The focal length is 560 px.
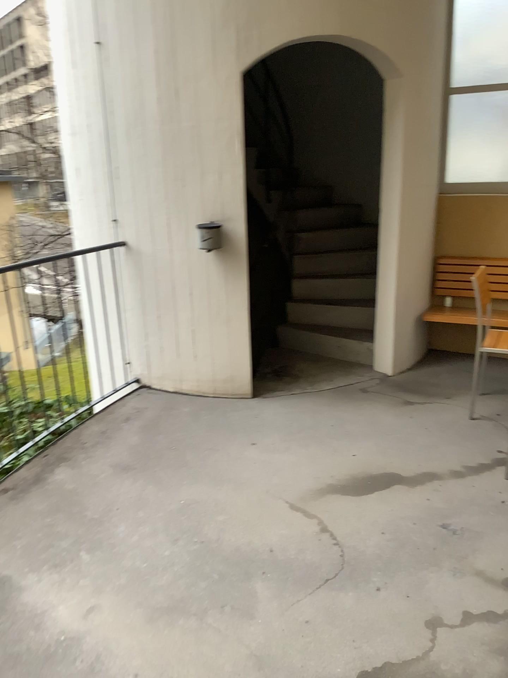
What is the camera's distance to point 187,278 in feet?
11.8

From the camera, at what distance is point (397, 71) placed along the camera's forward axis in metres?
3.65

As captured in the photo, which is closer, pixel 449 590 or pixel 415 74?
pixel 449 590

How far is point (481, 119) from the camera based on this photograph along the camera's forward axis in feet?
14.0

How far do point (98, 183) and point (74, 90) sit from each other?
589mm

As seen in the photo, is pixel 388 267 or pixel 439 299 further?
pixel 439 299

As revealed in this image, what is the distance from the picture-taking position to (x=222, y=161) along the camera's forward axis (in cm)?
334

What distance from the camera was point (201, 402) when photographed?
3.68 m

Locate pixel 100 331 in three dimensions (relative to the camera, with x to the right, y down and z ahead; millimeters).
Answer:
(-1082, -3, 3992)

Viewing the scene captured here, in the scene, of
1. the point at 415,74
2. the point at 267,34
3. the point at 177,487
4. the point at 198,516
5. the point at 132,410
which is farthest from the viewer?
the point at 415,74

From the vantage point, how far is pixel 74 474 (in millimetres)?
2809

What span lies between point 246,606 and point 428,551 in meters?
0.76

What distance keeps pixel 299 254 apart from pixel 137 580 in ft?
11.1

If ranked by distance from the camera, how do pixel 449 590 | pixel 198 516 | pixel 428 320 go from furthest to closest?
pixel 428 320 > pixel 198 516 > pixel 449 590

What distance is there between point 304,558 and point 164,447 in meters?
1.17

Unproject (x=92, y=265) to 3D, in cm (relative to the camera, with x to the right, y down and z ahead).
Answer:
(-112, -46, 392)

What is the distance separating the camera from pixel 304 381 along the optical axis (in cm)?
405

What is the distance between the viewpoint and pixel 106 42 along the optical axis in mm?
3395

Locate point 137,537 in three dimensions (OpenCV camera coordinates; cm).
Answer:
(-47, 85, 231)

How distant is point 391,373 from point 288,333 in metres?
1.01

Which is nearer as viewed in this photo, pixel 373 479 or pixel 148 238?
pixel 373 479

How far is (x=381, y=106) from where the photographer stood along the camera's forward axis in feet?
12.0

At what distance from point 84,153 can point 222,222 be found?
42.1 inches
